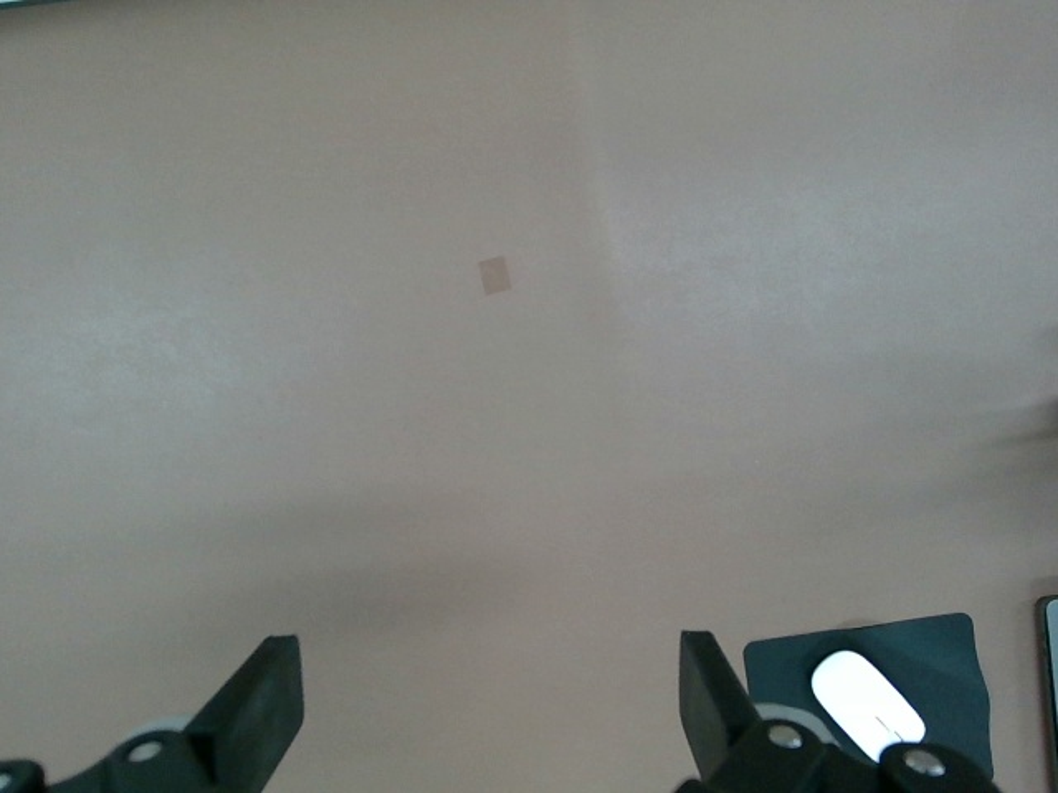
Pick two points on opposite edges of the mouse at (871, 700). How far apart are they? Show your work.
Actual size ≈ 5.7 cm
Edge pixels: (842, 727), (890, 683)
Size in pixels = sqrt((890 - 842)^2 + (727 - 683)^2) = 65 px
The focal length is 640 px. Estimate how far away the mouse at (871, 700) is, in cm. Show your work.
Distance = focal length * actual size / size in pixels = 640 * 5.7 / 65 = 56.1 cm
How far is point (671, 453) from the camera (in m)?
0.56
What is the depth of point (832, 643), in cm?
56.9
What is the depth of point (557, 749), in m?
0.58
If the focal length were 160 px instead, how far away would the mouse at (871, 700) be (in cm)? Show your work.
Distance = focal length * actual size / size in pixels = 160 * 5.7 / 65 = 14.0 cm
